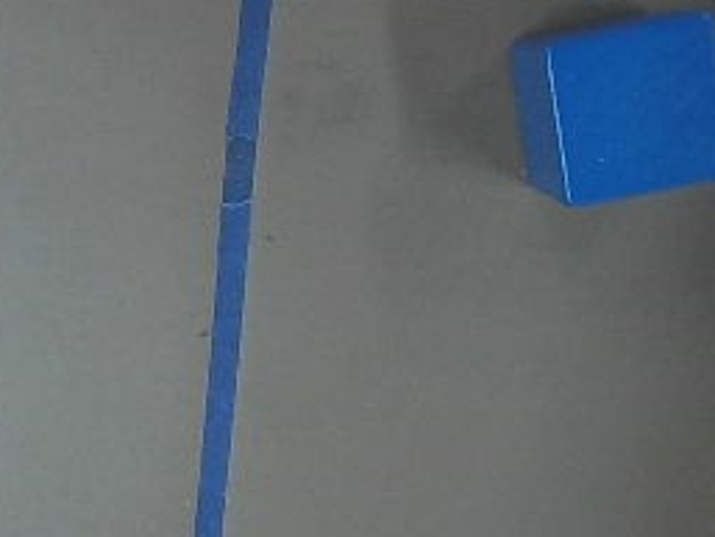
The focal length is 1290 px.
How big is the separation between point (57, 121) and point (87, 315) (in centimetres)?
6.8

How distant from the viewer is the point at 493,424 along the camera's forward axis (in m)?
0.46

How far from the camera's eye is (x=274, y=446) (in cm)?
45.8

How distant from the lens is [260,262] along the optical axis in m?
0.45

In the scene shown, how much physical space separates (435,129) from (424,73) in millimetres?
19

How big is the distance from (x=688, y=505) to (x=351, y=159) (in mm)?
175

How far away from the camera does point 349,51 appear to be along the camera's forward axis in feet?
1.43

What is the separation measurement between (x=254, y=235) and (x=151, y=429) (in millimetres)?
79

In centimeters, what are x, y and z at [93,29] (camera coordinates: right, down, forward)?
(-8.8, -7.9, 42.5)

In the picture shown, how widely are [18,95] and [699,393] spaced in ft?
0.85

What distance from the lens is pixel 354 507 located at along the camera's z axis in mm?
465

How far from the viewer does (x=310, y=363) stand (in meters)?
0.45

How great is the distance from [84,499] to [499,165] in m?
0.19

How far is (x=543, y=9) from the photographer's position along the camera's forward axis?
439 mm

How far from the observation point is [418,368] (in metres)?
0.46

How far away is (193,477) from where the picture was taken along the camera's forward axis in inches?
17.99

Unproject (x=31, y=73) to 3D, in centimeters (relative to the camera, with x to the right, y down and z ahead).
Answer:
(-10.9, -6.5, 42.5)

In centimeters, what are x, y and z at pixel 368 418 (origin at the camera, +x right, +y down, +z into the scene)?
(0.4, 5.4, 45.9)
